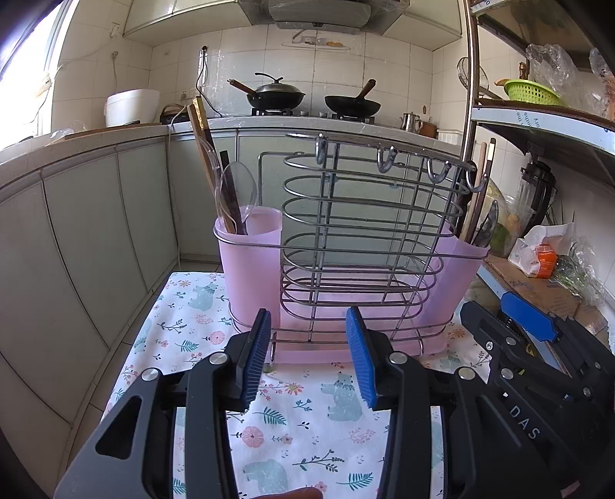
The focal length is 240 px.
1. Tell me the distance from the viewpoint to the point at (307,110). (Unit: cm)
131.8 cm
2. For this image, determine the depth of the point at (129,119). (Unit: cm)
76.5 cm
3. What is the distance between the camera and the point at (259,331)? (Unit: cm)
9.8 cm
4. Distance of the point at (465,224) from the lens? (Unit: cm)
22.3 cm
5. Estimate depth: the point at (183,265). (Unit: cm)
118.8 cm
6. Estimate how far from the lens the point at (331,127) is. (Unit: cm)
89.3 cm
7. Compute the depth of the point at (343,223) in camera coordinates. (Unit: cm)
112.6 cm
